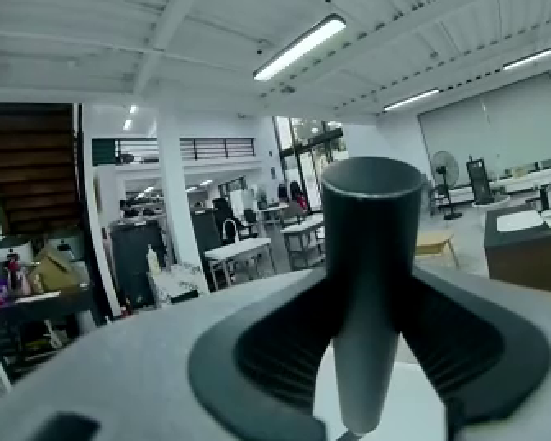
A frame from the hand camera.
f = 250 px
(1) How far from the camera would you say the point at (215, 204) is?
a: 4.20 meters b: 8.24 meters c: 16.15 meters
Solution: a
(2) The point at (509, 177) is how far from the camera?
a: 2.27 meters b: 3.69 meters c: 6.02 meters d: 1.39 meters
Solution: b
(3) The point at (509, 250) and the point at (202, 50): which of them is farther from the lens?
a: the point at (509, 250) b: the point at (202, 50)
Solution: b
(4) What is the depth value of the point at (353, 105)?
a: 1.69 meters b: 2.76 meters c: 4.52 meters d: 1.03 meters
Solution: c
(5) Can you measure the point at (509, 177) to the point at (215, 204)?
a: 2.79 meters b: 5.86 meters c: 12.30 meters
Solution: b
(6) Work out whether the point at (533, 127) or the point at (386, 45) is the more distant one.
a: the point at (386, 45) b: the point at (533, 127)
Solution: b
(7) Estimate how far the point at (386, 45) lies from the point at (509, 250) in the physical scene.
a: 2.38 meters b: 3.66 meters c: 1.55 meters
Solution: a
